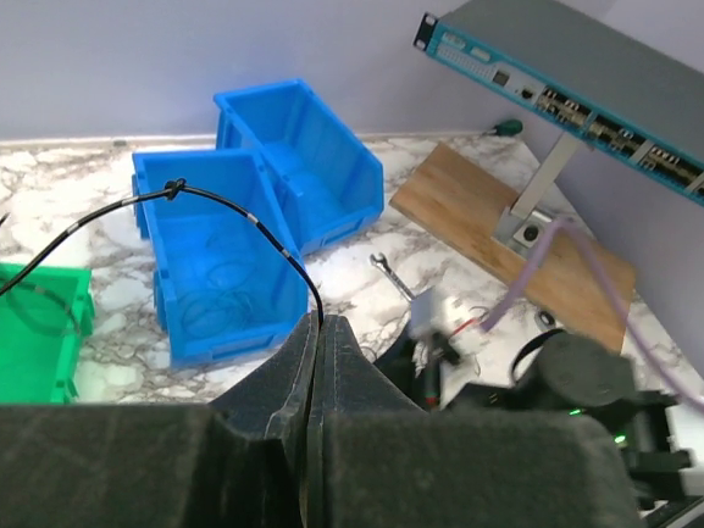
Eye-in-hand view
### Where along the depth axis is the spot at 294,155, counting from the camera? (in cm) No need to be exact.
79

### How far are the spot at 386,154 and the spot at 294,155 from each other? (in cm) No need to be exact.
18

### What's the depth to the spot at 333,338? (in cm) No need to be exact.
12

